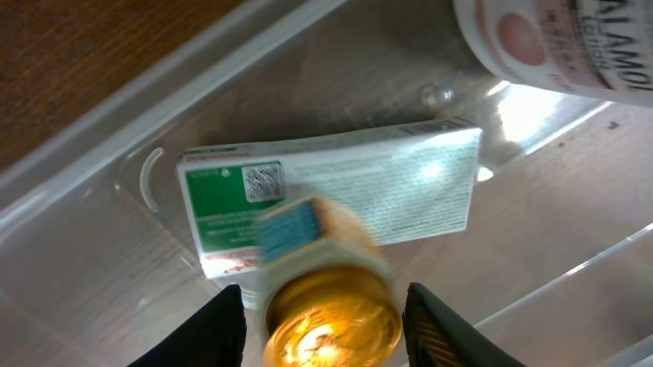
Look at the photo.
the white bottle at pixel (569, 46) target offset from the gripper tips	right by 7.0 cm, up by 6.7 cm, forward by 3.0 cm
fingertip distance (the white Panadol box at pixel (395, 171))	6.1 cm
